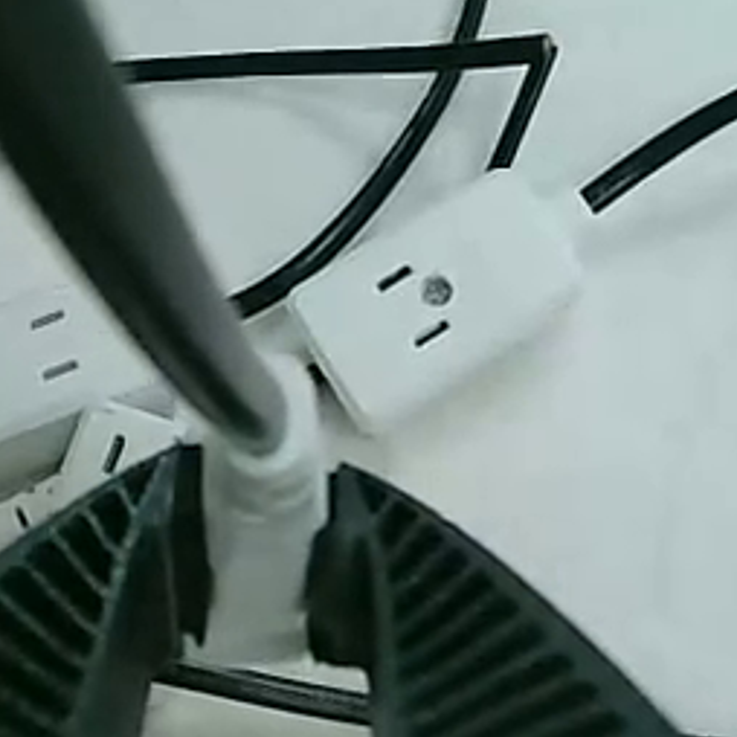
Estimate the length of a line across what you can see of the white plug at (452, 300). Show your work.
Real size ≈ 2.9 cm
Edges: (404, 228), (493, 361)
Apparent size = √((493 − 404)² + (361 − 228)²) = 160 px
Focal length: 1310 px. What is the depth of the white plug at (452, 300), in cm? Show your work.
Distance from the camera = focal length × real size / apparent size = 1310 × 2.9 / 160 = 23.7 cm
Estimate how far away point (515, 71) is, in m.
0.277
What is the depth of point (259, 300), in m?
0.264
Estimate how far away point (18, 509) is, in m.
0.242
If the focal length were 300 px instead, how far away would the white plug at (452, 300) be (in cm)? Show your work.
Distance from the camera = focal length × real size / apparent size = 300 × 2.9 / 160 = 5.4 cm
